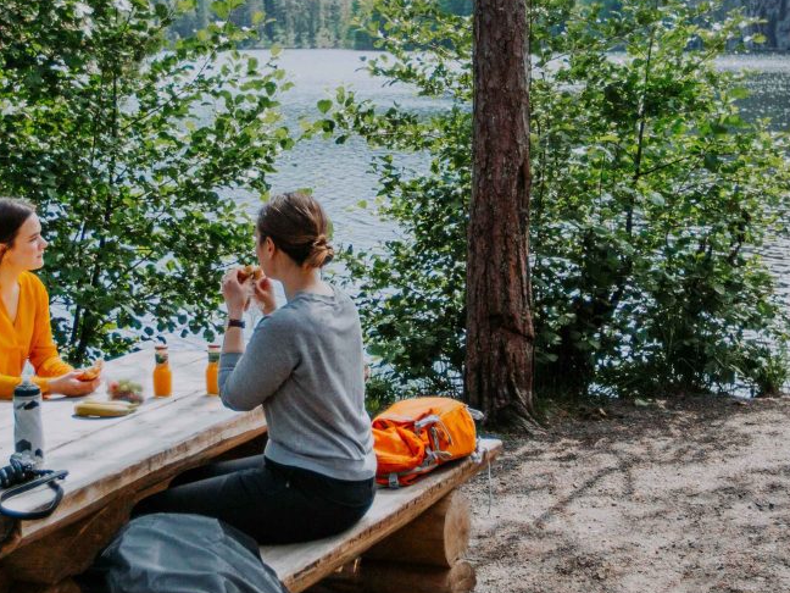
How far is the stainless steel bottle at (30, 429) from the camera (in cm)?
364.5
